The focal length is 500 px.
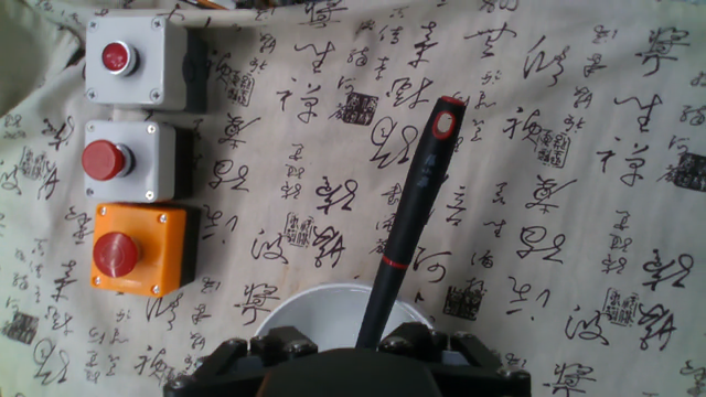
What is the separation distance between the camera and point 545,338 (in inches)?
18.19

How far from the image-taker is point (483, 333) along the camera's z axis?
0.47 metres

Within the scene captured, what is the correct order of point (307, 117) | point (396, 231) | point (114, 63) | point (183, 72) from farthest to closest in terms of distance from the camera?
point (307, 117), point (183, 72), point (114, 63), point (396, 231)

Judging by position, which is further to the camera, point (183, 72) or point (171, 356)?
point (171, 356)

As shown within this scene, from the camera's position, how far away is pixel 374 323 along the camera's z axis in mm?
377

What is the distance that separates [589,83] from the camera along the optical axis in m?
0.45

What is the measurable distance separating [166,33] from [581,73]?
36.4 cm

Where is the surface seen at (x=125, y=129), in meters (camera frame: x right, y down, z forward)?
(-0.206, -0.057, 0.446)

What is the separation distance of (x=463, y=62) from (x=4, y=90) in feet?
1.51

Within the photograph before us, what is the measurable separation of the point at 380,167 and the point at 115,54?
0.810ft

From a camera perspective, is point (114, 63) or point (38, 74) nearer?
point (114, 63)

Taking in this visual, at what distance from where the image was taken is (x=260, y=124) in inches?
19.41

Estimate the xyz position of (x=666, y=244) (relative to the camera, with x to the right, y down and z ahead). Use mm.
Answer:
(276, 45, 445)

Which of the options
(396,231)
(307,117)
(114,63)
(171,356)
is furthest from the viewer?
(171,356)

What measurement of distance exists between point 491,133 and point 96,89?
0.35m

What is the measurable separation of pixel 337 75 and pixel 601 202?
0.27m

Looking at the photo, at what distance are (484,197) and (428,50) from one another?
148mm

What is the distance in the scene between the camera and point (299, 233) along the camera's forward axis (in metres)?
0.49

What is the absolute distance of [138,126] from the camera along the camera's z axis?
0.44 metres

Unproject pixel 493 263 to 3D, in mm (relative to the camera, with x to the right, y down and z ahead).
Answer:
(128, 65, 467)

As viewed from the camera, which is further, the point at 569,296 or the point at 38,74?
the point at 38,74

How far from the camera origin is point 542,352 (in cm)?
46.3

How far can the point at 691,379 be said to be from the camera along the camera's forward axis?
0.45 metres
